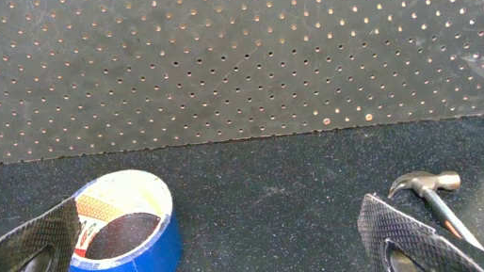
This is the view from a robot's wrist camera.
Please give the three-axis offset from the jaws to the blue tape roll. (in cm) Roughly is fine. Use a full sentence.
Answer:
The fingertips will meet the blue tape roll after a gripper-frame move of 5 cm left, 12 cm down and 6 cm forward.
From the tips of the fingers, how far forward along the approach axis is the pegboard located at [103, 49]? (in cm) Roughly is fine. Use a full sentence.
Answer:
Along where the gripper points, the separation between its tips and the pegboard is 24 cm.
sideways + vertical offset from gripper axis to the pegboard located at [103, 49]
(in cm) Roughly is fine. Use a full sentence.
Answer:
The sideways and vertical offset from the gripper's axis to the pegboard located at [103, 49] is 13 cm left and 3 cm down.
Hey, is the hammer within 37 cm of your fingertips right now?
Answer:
Yes
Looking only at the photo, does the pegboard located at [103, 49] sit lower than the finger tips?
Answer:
No.
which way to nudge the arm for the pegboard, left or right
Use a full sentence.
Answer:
To line up with the pegboard, the gripper must shift left.
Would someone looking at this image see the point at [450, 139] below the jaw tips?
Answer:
No.
